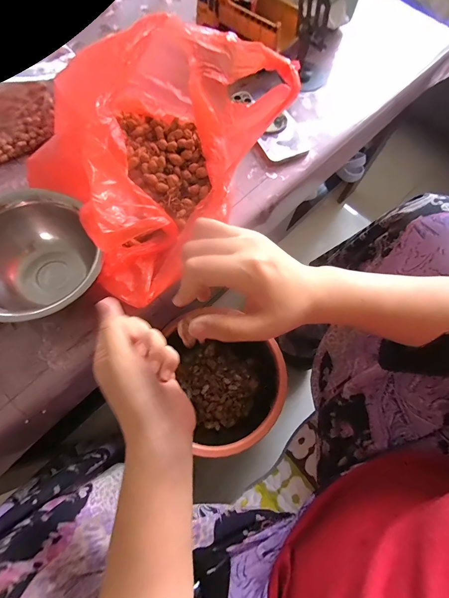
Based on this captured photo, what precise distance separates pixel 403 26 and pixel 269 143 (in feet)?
1.786

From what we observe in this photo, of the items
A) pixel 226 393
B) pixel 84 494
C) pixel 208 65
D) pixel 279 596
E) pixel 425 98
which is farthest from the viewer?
pixel 425 98

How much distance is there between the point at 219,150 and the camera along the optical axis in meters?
0.429

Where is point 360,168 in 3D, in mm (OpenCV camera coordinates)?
(383, -368, 822)

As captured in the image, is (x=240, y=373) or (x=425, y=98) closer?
(x=240, y=373)

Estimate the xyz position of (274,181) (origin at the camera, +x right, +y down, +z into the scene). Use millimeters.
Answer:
(78, -185, 461)

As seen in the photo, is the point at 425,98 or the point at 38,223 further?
the point at 425,98

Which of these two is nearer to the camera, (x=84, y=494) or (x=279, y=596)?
(x=279, y=596)

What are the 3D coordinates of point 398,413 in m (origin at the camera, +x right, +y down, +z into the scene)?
(0.205, 0.135, 0.345)

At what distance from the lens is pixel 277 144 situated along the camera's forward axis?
18.71 inches

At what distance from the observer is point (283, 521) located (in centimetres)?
37.1

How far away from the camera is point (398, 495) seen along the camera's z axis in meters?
0.290

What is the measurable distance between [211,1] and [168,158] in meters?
0.333

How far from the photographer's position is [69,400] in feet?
1.239

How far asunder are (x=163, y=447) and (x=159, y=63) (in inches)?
19.23

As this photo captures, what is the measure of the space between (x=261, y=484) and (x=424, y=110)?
1317 millimetres

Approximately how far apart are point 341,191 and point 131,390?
100.4 centimetres

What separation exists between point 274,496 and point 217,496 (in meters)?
0.253

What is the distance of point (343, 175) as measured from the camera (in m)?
0.843

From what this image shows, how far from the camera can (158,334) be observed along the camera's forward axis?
0.938 ft

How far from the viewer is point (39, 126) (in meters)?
0.448

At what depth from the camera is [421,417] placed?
32.6cm

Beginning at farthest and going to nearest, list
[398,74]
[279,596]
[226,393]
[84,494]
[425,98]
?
[425,98]
[398,74]
[226,393]
[84,494]
[279,596]
